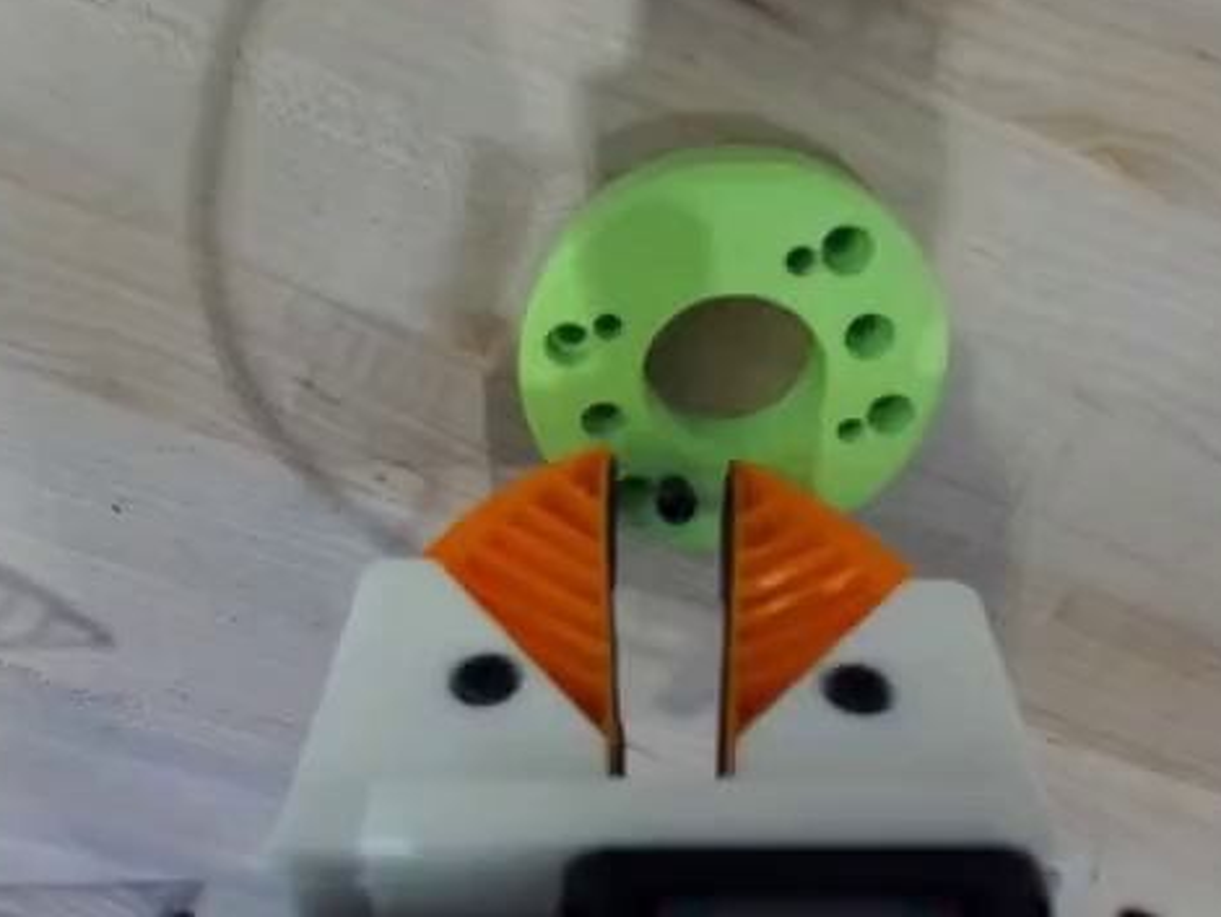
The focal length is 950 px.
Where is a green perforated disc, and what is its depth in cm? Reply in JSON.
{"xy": [726, 224], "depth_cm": 18.2}
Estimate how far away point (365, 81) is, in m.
0.19
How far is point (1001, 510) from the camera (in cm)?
23.7
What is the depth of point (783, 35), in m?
0.19
